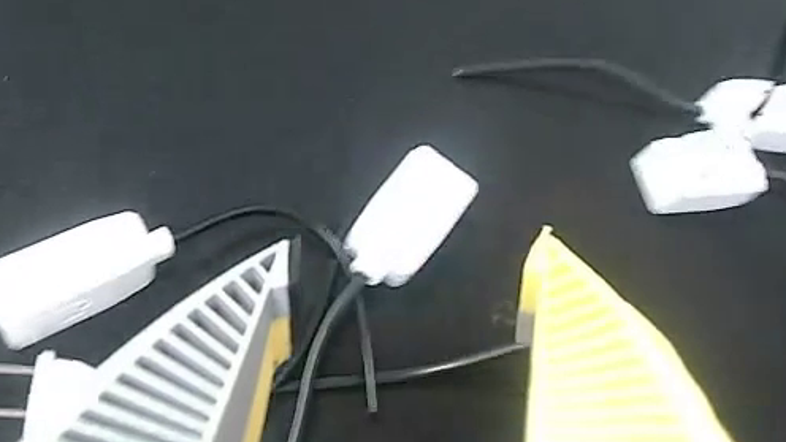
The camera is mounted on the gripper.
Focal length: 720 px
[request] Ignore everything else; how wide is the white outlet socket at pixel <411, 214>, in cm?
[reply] Around 3.2 cm across.
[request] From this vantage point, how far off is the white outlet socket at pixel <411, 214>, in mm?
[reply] Estimated at 273 mm.
